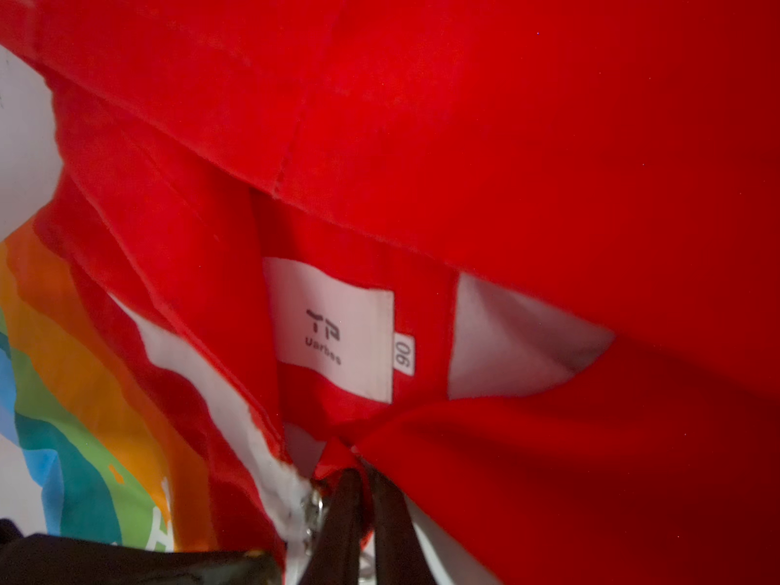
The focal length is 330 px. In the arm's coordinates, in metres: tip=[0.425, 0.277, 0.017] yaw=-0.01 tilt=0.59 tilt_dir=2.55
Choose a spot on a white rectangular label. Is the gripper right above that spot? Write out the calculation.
White rectangular label: at (332, 320)
Where the gripper would land: (377, 479)
Gap right in the image ≈ -0.016 m
Gap up in the image ≈ 0.042 m
Image right, in the arm's axes = (cos(yaw), sin(yaw)) = (cos(-0.01), sin(-0.01)) = (1.000, -0.010)
Image up, in the arm's axes = (-sin(yaw), cos(yaw)) = (0.010, 1.000)
Move = gap right * image right + gap up * image up = -0.016 * (1.000, -0.010) + 0.042 * (0.010, 1.000) = (-0.016, 0.042) m
Target = tip + move = (0.425, 0.277) + (-0.016, 0.042) = (0.409, 0.319) m
Distance to move = sqrt((-0.016)^2 + 0.042^2) = 0.045 m
Lined up (within 0.02 m)? 0.045 >= 0.02, so no
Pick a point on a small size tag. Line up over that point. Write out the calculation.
Small size tag: at (403, 342)
Where the gripper would land: (377, 479)
Gap right in the image ≈ 0.006 m
Gap up in the image ≈ 0.038 m
Image right, in the arm's axes = (cos(yaw), sin(yaw)) = (cos(-0.01), sin(-0.01)) = (1.000, -0.010)
Image up, in the arm's axes = (-sin(yaw), cos(yaw)) = (0.010, 1.000)
Move = gap right * image right + gap up * image up = 0.006 * (1.000, -0.010) + 0.038 * (0.010, 1.000) = (0.006, 0.038) m
Target = tip + move = (0.425, 0.277) + (0.006, 0.038) = (0.431, 0.315) m
Distance to move = sqrt(0.006^2 + 0.038^2) = 0.038 m
Lined up before the move (within 0.02 m)? 0.038 >= 0.02, so no
